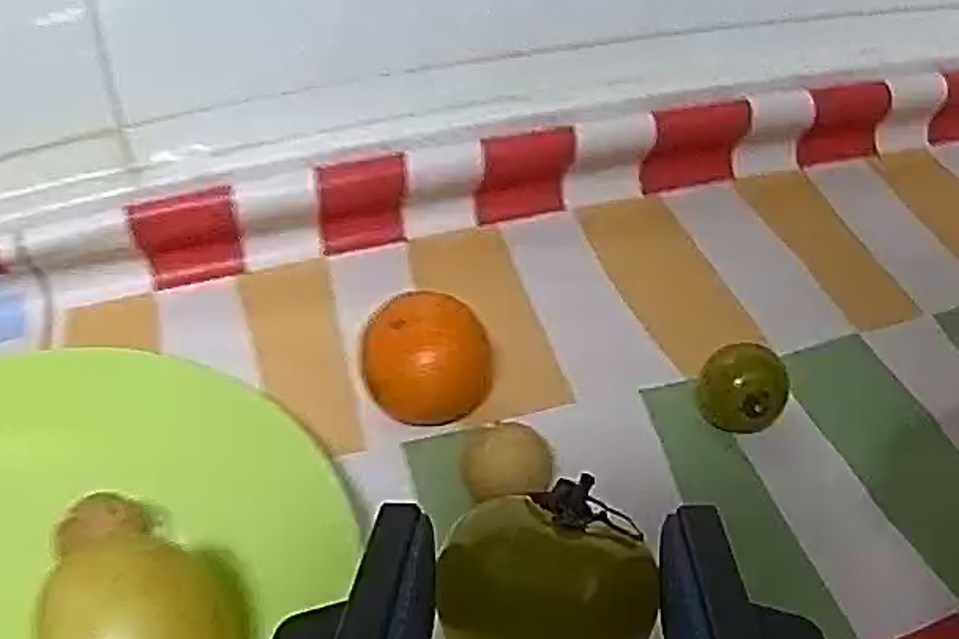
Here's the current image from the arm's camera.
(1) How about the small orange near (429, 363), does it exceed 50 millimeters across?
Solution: no
